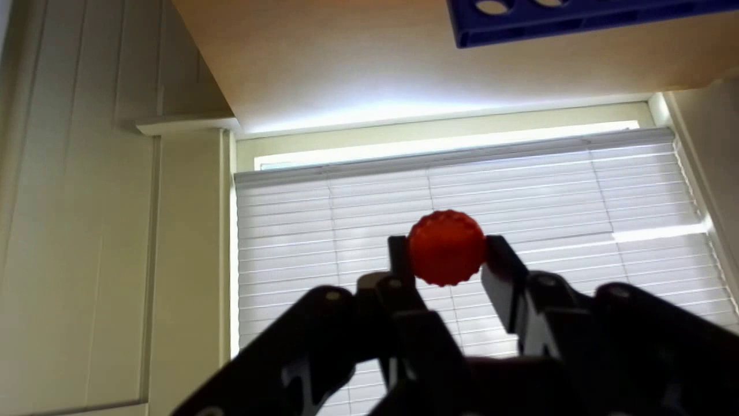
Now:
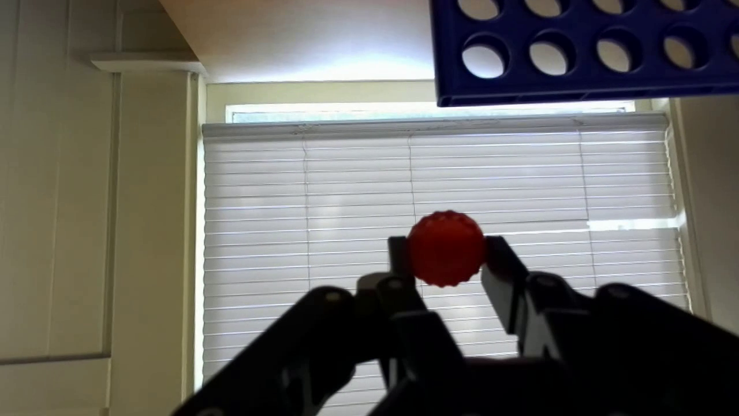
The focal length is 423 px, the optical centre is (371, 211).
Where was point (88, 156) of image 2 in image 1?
[130, 210]
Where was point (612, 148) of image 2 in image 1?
[623, 162]
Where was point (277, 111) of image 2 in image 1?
[302, 158]
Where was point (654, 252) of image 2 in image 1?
[686, 259]
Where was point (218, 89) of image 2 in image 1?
[247, 144]
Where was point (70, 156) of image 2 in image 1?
[113, 211]
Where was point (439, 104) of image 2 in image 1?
[459, 42]
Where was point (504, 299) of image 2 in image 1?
on the gripper
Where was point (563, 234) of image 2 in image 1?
[591, 248]
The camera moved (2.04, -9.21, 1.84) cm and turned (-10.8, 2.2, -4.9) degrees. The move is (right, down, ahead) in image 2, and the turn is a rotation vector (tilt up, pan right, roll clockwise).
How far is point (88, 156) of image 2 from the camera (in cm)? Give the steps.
Match in image 1: (130, 210)
Lens distortion: small
Without the rotation = (130, 210) rotated by (10.8, -2.2, 4.9) degrees = (106, 106)
Disparity in y = 106 - 156 = -50 px
Pixels from centre = 106 - 211 = -105 px
Depth = (focal length * move down - pixels from centre * move ahead) / disparity = (423 * (-9.21) - (-105) * 1.84) / (-50) = (-3895.83 - (-193.2)) / (-50) = -3702.63 / (-50) = 74.1 cm
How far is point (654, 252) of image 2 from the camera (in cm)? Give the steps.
Match in image 1: (686, 259)
Lens distortion: small
Without the rotation = (686, 259) rotated by (10.8, -2.2, 4.9) degrees = (657, 204)
Disparity in y = 204 - 252 = -48 px
Pixels from centre = 204 - 211 = -7 px
Depth = (focal length * move down - pixels from centre * move ahead) / disparity = (423 * (-9.21) - (-7) * 1.84) / (-48) = (-3895.83 - (-12.88)) / (-48) = -3882.95 / (-48) = 80.9 cm
